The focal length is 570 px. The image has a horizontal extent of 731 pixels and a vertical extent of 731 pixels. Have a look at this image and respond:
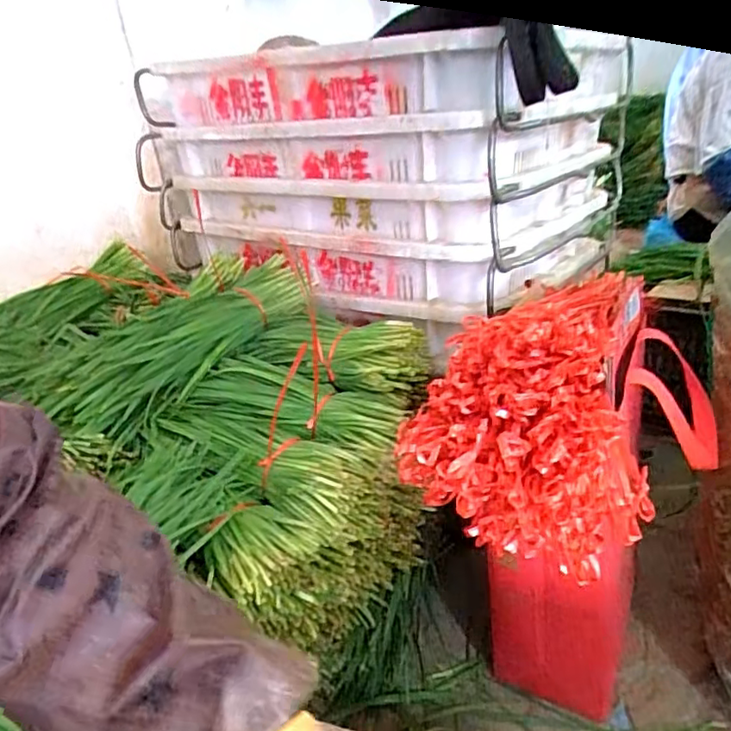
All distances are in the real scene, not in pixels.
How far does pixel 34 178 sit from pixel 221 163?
38.6cm

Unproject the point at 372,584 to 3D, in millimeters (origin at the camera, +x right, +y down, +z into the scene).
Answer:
(8, 245, 634)

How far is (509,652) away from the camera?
66.0 cm

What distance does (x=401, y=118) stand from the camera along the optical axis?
2.227ft

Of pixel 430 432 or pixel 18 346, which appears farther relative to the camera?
pixel 18 346

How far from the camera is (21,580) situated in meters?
0.251

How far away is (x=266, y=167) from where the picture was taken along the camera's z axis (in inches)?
31.99

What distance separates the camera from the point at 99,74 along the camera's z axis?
95.0 centimetres

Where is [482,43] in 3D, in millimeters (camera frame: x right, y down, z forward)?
(121, -332, 586)

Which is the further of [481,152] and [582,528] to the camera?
[481,152]

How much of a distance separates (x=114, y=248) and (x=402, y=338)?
24.52 inches

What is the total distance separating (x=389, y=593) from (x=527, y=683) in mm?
196

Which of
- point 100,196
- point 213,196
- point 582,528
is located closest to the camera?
point 582,528

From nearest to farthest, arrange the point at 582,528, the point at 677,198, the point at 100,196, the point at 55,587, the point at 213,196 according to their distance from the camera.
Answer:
the point at 55,587, the point at 582,528, the point at 213,196, the point at 100,196, the point at 677,198

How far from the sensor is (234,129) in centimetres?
78.7

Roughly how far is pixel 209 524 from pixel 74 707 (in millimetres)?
319

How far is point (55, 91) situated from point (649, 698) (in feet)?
4.183

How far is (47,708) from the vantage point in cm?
23.7

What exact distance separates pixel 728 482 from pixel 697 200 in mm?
1010

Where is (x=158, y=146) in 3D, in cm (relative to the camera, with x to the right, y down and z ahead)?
(-33.8, -35.8, 92.6)

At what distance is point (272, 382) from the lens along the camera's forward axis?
26.19 inches

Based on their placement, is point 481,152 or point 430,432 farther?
point 481,152

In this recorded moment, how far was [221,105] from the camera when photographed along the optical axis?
81.2 centimetres
